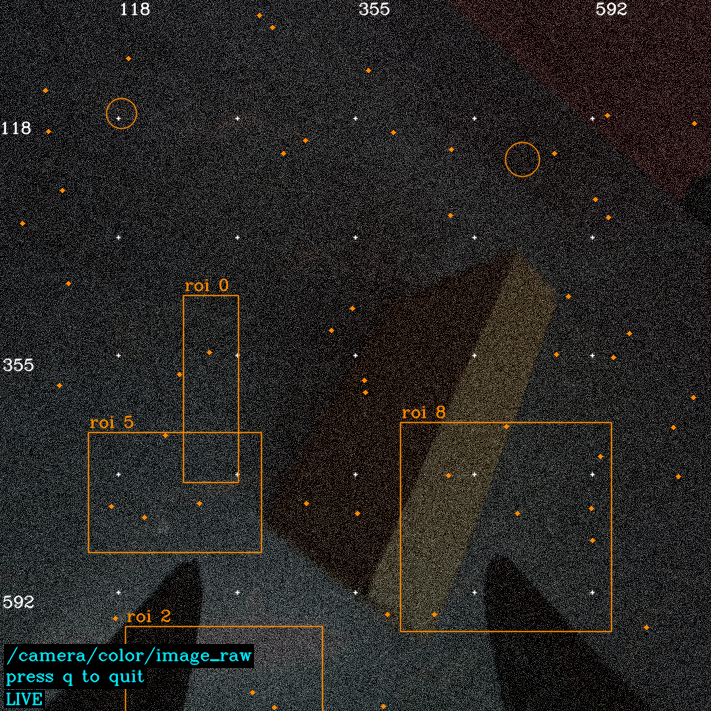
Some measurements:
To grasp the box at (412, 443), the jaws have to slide right.
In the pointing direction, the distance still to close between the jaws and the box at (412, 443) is 10.6 cm.
